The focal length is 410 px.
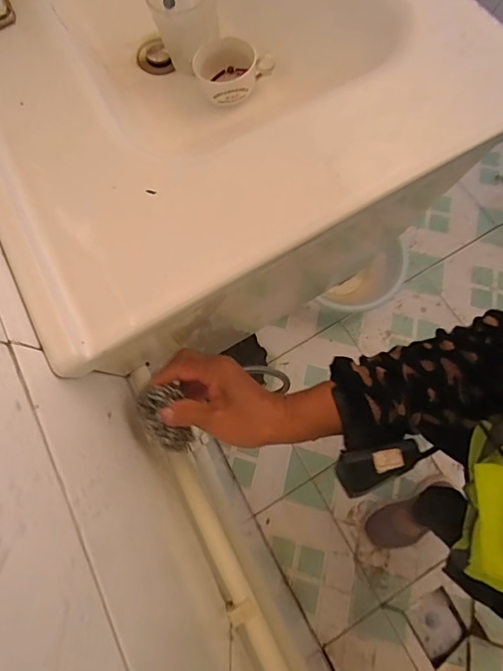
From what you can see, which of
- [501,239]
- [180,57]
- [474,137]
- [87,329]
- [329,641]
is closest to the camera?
[87,329]

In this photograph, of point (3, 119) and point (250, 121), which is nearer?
point (3, 119)

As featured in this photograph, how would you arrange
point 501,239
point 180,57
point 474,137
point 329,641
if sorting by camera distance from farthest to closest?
point 501,239
point 329,641
point 180,57
point 474,137

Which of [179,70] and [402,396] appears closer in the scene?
[402,396]

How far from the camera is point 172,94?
0.444m

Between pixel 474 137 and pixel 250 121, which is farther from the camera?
pixel 250 121

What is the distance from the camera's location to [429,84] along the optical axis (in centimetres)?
33.8

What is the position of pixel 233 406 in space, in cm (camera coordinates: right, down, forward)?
(-1.8, 5.6, 38.1)

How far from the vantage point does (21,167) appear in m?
0.297

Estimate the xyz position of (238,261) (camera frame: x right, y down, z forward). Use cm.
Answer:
(-1.1, -5.8, 30.1)

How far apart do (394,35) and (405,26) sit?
0.018 metres

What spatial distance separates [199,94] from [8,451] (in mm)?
422

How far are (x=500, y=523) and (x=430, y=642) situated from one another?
1047 mm

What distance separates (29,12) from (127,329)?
1.116ft

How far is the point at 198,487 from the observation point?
0.459 meters

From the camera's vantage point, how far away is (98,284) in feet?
0.943

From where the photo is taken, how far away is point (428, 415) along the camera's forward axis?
39.0 cm

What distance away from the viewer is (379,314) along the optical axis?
48.83 inches

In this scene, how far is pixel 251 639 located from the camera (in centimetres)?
43.6

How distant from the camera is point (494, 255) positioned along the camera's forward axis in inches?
51.64

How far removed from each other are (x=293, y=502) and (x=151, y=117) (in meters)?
1.061

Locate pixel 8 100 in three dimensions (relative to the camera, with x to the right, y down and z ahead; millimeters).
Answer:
(-214, -205, 307)

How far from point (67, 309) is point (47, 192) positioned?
101 mm
